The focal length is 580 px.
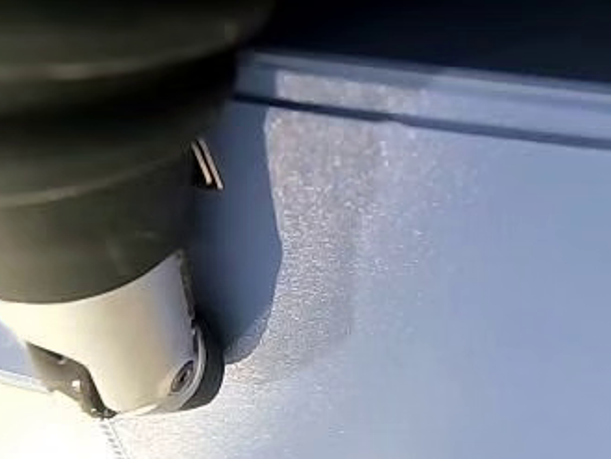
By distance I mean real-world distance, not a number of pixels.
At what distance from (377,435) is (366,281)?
4.1 cm

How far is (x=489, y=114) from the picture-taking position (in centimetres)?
7.6

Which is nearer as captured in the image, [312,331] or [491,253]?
[491,253]

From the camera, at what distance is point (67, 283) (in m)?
0.089

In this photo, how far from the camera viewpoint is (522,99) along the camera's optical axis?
7.4 cm

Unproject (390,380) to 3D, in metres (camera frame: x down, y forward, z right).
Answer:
(0.028, 0.111, 0.016)

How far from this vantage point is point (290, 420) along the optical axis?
0.128 meters

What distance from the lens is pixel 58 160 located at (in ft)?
0.235

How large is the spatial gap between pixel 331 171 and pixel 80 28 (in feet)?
0.131

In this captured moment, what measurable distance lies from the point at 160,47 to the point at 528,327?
0.228 ft

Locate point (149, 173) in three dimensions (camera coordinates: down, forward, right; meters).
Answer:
(-0.008, 0.083, -0.022)

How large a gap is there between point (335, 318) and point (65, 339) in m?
0.046

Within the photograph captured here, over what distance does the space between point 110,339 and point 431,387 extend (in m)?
0.058

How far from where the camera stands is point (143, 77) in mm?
73

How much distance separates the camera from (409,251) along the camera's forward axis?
92 mm

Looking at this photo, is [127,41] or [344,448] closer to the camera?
[127,41]

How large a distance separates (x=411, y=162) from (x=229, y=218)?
0.109 ft

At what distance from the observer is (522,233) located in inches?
3.31

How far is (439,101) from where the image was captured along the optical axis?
0.077 m

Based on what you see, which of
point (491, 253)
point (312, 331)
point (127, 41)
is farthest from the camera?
point (312, 331)

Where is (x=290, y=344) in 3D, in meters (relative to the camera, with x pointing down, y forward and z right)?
(0.022, 0.114, -0.003)

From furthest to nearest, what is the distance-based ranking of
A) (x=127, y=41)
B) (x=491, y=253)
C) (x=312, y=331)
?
(x=312, y=331)
(x=491, y=253)
(x=127, y=41)

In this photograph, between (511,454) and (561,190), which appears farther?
(511,454)
